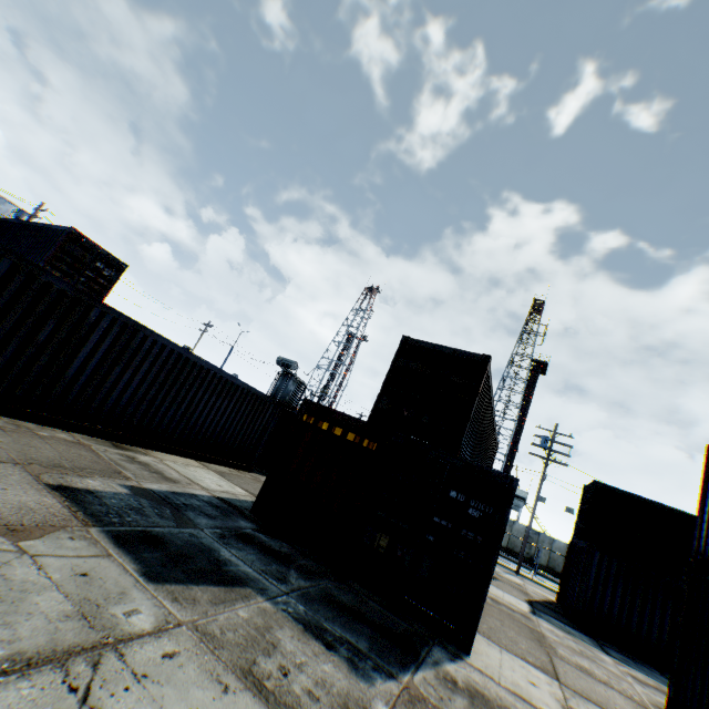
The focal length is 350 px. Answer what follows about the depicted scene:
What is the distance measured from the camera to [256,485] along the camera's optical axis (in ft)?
40.0

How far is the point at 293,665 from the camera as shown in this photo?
141 inches

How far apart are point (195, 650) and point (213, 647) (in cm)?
20

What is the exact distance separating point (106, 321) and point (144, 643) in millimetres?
7633

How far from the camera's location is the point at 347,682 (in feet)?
12.1

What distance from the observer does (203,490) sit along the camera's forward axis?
8570 millimetres

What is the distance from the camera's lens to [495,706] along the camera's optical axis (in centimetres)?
461

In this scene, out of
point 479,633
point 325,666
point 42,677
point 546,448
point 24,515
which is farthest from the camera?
point 546,448

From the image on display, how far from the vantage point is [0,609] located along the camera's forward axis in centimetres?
268

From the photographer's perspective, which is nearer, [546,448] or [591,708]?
[591,708]

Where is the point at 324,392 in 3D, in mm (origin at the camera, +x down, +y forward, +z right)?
(7277, 67500, -5801)

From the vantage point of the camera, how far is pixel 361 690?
12.1 feet

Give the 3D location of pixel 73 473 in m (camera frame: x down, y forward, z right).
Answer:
(2.00, 5.96, -4.72)

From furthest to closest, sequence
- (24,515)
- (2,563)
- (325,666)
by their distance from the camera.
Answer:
(24,515) > (325,666) > (2,563)

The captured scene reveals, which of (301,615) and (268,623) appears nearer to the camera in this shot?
(268,623)

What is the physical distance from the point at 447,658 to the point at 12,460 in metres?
7.26

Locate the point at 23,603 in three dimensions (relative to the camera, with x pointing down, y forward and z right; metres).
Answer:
(2.00, 2.84, -2.65)

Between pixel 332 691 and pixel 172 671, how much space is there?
1589 millimetres

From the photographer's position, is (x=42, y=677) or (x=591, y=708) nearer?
(x=42, y=677)

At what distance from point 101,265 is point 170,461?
11.1m

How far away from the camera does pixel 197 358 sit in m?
10.9

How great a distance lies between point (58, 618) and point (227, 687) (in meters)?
1.47

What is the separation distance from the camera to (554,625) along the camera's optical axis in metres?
11.5
